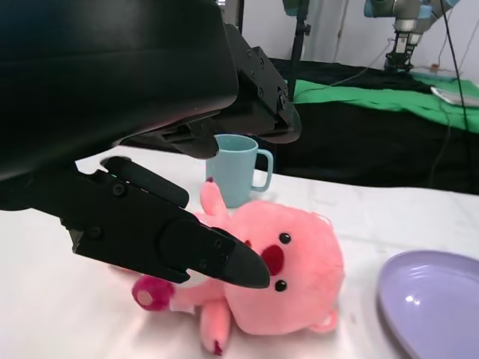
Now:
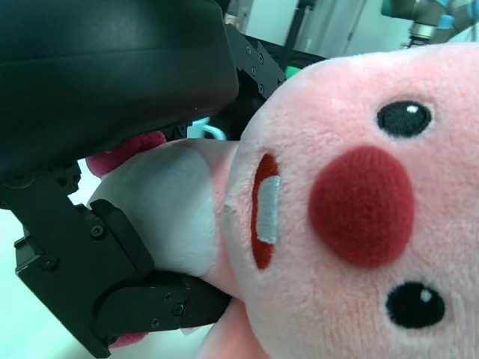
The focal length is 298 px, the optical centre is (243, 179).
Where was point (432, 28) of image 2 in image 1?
[414, 21]
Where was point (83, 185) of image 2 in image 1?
hidden
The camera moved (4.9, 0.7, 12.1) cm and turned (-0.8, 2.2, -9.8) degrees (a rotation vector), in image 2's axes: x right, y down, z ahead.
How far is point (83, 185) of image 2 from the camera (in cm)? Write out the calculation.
In image 1: hidden, so can't triangulate
Estimated depth: about 31.2 cm
